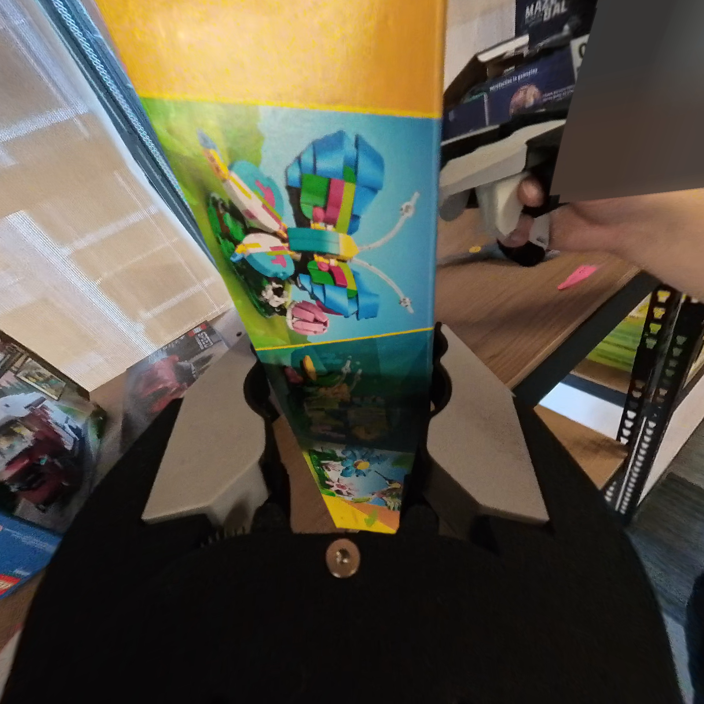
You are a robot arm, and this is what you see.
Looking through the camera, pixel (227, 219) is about 7.2 centimetres away.
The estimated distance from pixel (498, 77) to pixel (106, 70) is 70.9 centimetres.
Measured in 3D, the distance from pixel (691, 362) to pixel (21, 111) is 125.3 centimetres.
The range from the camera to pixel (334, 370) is 10.0 centimetres.
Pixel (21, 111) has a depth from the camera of 44.3 centimetres.
